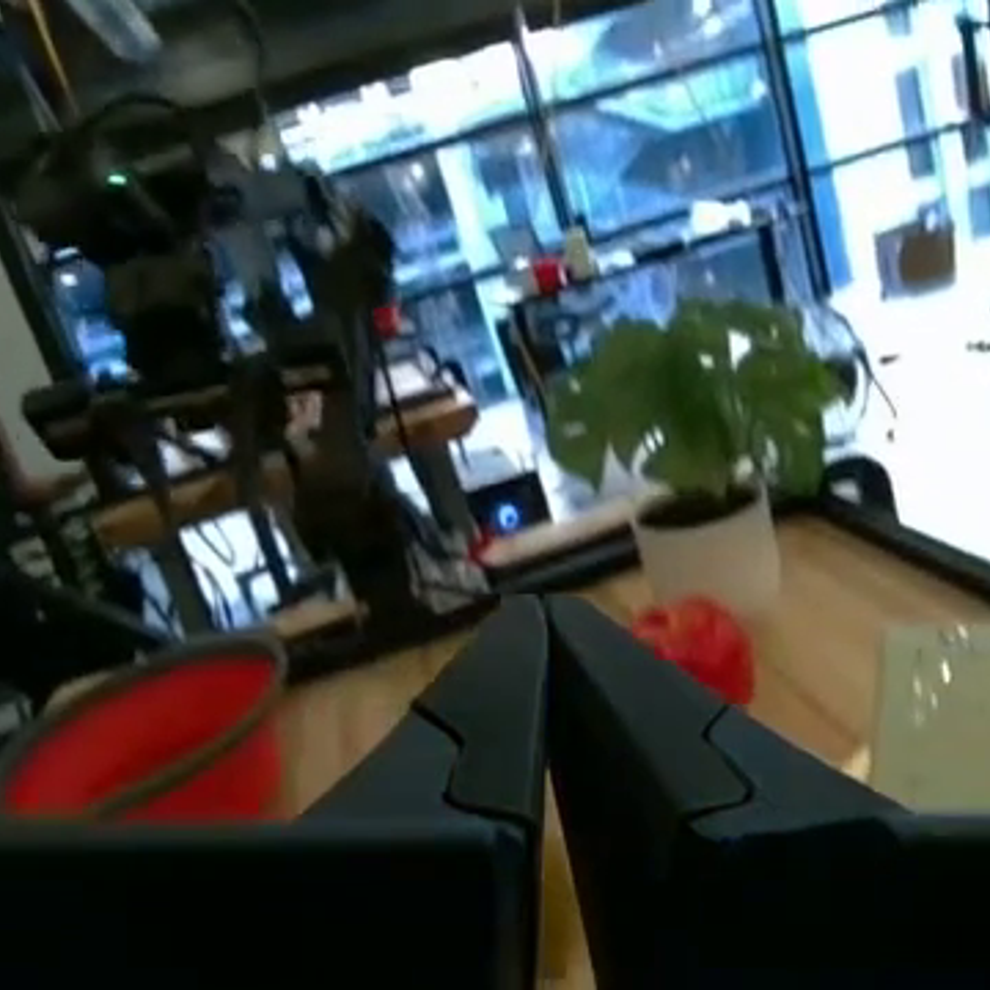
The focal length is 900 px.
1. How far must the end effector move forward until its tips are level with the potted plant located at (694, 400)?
About 412 millimetres.
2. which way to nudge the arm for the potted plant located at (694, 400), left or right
Right.
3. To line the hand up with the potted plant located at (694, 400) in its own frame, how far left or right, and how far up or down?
Right: 117 millimetres; down: 80 millimetres.
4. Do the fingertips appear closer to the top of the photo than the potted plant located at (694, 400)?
No.
